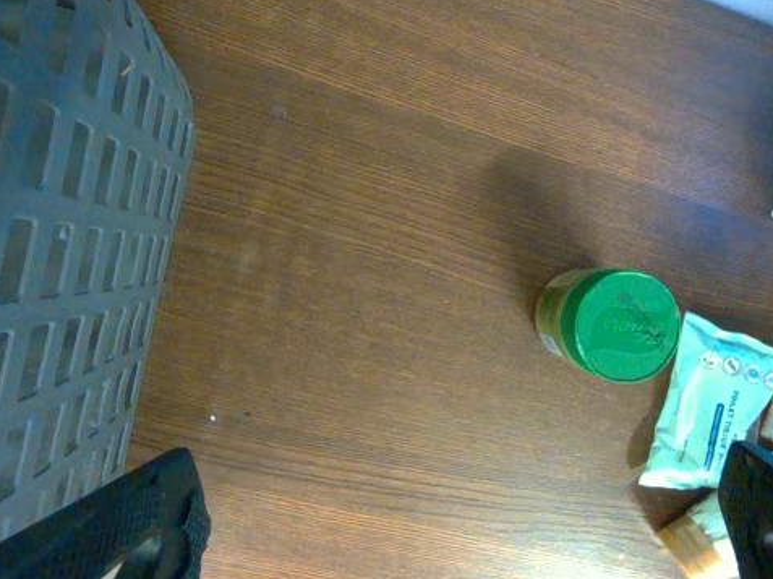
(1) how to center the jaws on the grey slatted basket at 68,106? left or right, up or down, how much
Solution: left by 5.3 inches; up by 2.0 inches
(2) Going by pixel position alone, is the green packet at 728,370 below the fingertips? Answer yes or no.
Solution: no
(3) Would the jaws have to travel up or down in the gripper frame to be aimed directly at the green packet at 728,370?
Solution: down
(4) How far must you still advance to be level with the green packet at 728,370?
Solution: 9.5 inches
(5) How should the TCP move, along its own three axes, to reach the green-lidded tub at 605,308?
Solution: right by 3.1 inches; down by 2.7 inches; forward by 7.5 inches
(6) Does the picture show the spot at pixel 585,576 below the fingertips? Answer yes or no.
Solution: yes
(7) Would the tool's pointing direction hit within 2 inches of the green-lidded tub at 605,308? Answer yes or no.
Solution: no
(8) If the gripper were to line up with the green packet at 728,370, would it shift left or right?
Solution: right
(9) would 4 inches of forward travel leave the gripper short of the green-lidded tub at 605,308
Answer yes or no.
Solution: yes
